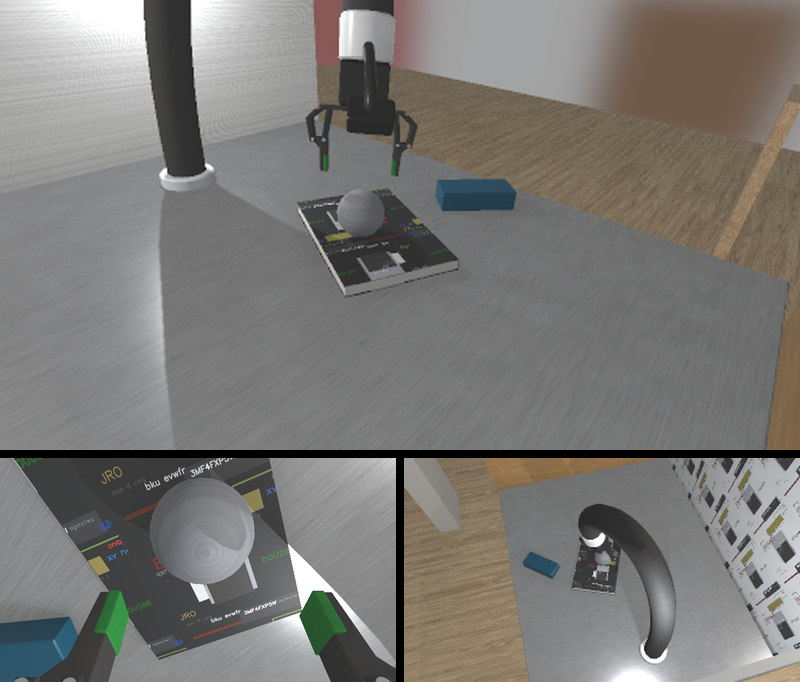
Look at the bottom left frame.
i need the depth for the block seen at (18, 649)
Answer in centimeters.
20.4 cm
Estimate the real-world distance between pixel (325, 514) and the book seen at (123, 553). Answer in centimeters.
17.9 cm
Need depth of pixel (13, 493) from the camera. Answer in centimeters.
17.5 cm
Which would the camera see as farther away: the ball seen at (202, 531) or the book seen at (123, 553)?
the book
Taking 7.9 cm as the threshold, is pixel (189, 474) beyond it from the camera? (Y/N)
Y
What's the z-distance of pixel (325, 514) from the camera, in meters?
0.199 m
